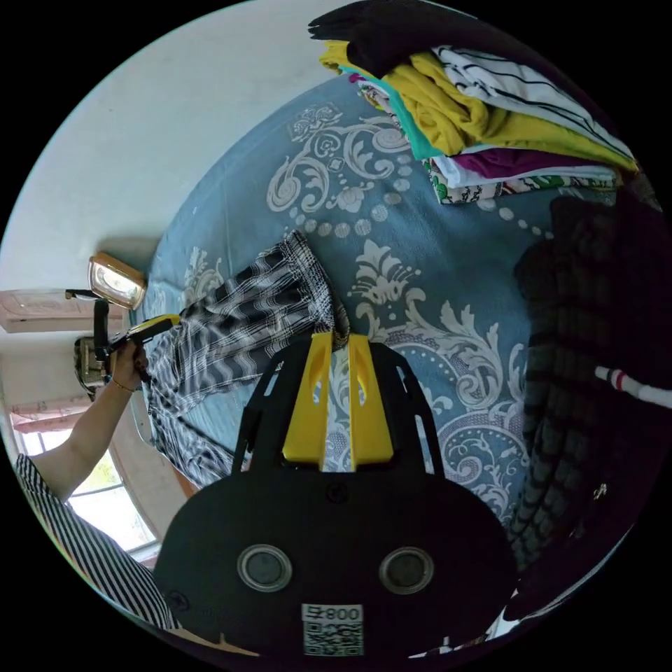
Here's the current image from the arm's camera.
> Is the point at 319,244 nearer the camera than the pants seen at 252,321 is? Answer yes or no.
yes
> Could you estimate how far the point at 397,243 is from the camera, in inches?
6.3 inches
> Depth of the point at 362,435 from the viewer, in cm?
6.6 centimetres
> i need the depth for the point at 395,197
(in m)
0.157 metres
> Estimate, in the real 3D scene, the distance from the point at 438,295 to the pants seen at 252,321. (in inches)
8.1 inches
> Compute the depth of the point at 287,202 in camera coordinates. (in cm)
21.6 centimetres
